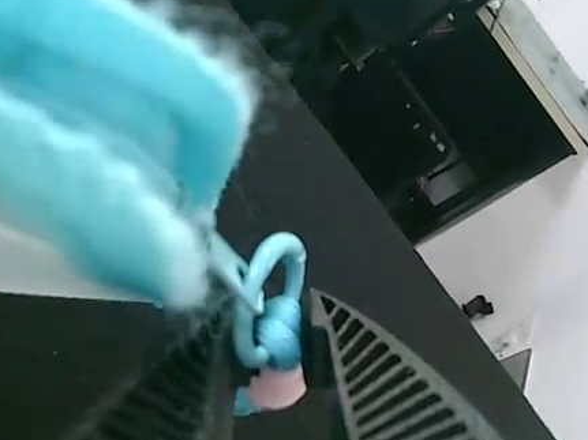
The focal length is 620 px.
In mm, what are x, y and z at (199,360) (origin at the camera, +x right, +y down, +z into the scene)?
(-16, 25, 109)

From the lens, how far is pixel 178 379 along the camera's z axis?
0.102 meters

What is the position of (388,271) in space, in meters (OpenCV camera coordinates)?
(0.063, 0.035, 0.407)

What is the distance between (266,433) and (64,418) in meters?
0.092

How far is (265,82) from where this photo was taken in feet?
1.428

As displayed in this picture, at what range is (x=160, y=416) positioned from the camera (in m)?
0.094

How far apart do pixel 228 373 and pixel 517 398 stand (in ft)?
1.237

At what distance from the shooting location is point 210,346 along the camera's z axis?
0.113m

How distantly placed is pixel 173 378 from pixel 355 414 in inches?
1.20

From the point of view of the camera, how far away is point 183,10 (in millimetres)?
415

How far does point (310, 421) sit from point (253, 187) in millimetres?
137

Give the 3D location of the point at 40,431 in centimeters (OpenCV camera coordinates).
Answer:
(-8.7, 7.3, 21.8)

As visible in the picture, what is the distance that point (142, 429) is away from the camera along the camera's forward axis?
3.60 inches

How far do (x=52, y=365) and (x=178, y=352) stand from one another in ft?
0.472

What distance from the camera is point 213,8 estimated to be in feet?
1.449

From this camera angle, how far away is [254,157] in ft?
1.244

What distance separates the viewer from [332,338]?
0.373 ft

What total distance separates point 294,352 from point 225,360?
0.057 feet
